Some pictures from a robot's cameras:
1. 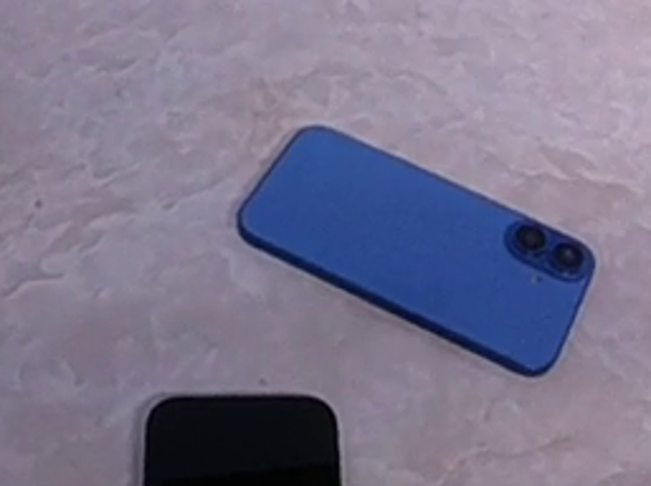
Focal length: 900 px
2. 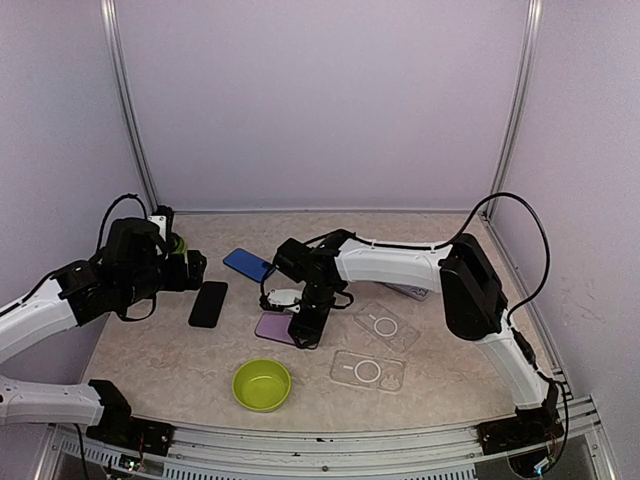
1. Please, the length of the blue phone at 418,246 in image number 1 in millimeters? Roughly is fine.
147 mm
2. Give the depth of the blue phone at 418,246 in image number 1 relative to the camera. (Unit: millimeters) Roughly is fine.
376 mm
